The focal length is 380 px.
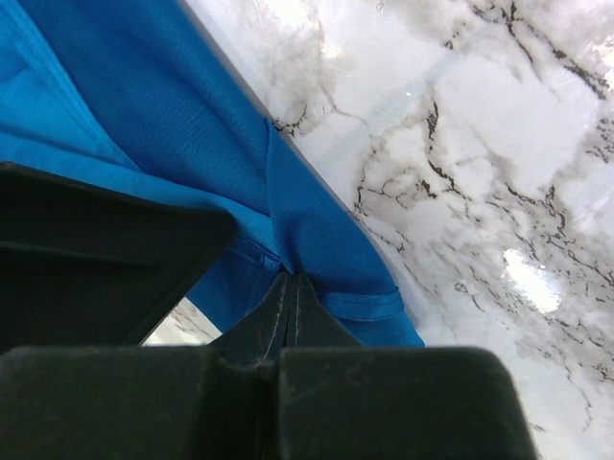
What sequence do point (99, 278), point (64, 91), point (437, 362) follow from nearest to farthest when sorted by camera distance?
point (437, 362), point (99, 278), point (64, 91)

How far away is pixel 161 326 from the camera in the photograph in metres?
0.227

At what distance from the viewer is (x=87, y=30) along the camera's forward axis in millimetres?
138

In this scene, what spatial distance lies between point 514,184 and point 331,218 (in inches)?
2.29

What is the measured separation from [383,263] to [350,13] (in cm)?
8.1

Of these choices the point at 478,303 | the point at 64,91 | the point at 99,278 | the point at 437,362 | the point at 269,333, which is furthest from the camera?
the point at 64,91

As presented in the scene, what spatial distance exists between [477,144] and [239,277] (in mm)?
103

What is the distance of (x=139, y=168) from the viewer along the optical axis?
0.500 ft

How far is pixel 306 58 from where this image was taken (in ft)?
0.382

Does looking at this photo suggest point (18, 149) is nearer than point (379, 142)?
No

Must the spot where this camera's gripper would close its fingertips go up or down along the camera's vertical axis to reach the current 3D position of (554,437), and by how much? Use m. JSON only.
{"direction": "down", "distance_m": 0.058}

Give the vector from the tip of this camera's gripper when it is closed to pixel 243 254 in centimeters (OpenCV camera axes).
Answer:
(-2.1, -1.1, 0.4)

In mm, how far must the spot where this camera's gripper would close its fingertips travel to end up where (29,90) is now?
141

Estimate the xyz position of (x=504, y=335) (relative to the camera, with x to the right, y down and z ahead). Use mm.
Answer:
(68, 36, 131)

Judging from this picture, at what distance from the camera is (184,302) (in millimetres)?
204

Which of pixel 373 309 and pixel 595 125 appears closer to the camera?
pixel 595 125

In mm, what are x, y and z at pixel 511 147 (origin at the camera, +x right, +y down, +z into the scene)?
(56, -23, 103)

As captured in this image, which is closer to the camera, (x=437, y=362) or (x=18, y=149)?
(x=437, y=362)

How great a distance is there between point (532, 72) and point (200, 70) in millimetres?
101

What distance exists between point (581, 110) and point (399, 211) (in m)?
0.056

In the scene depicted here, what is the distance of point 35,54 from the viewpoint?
0.493ft

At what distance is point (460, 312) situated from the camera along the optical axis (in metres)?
0.134

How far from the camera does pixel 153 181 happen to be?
149mm

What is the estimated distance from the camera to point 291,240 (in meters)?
0.139

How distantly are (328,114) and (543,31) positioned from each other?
60 millimetres

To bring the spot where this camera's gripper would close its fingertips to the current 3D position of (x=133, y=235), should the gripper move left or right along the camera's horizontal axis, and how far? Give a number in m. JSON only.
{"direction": "left", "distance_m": 0.050}

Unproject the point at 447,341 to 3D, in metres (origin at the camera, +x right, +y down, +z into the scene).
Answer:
(0.052, 0.042, 0.142)
